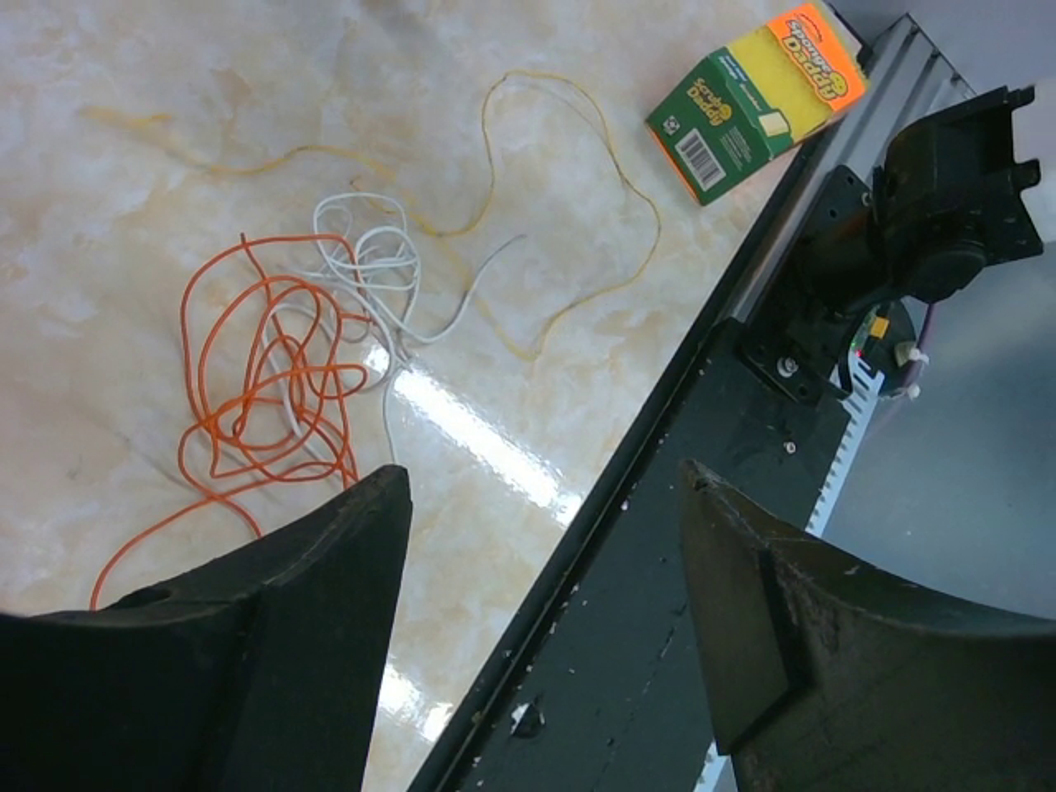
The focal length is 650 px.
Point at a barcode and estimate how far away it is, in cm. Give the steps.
Pixel: (698, 157)
Opposite edges: (685, 136), (715, 183)
Size in pixels = √((715 - 685)² + (183 - 136)²) = 56 px
Real size ≈ 3.6 cm
Depth = focal length × real size / size in pixels = 650 × 3.6 / 56 = 41.8 cm
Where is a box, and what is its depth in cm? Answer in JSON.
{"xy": [764, 91], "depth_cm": 37.9}
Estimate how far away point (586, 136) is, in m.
0.406
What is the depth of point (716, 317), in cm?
42.1
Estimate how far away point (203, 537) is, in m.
0.277
